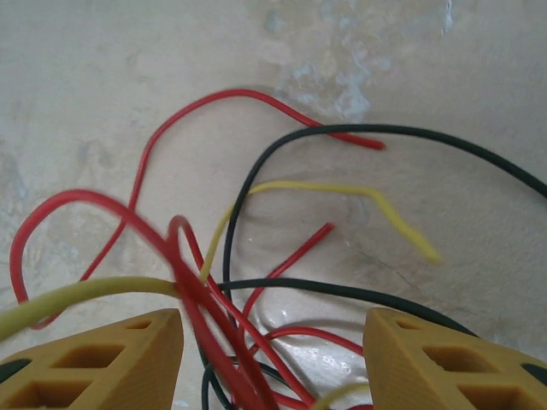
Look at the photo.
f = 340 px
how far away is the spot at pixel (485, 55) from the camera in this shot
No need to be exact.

Maybe 115 millimeters.

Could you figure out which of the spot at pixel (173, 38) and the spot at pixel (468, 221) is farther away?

The spot at pixel (173, 38), by depth.

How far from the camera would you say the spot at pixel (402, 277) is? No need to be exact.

Close to 126 millimeters.

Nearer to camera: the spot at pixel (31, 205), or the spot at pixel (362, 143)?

The spot at pixel (362, 143), it seems.

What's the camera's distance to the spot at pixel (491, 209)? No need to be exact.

114 millimeters.

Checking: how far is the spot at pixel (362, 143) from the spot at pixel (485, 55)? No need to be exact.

50 millimeters or so.

